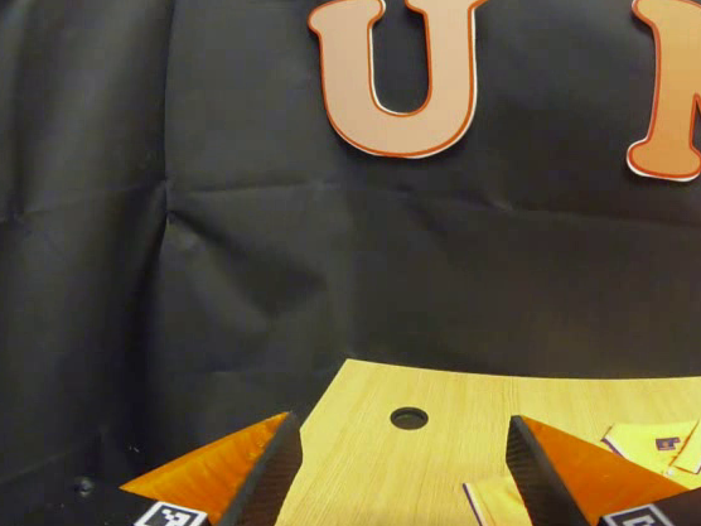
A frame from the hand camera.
range to pixel (270, 300):
714 millimeters.
pixel (460, 181) camera distance:
559 millimeters.
camera range to pixel (552, 32):
411 millimeters.
measured distance pixel (411, 302) to pixel (270, 300):
251 millimeters.
pixel (436, 468) distance from lens:
440 millimeters.
range to pixel (415, 314):
665 millimeters.
range to pixel (411, 302):
660 millimeters.
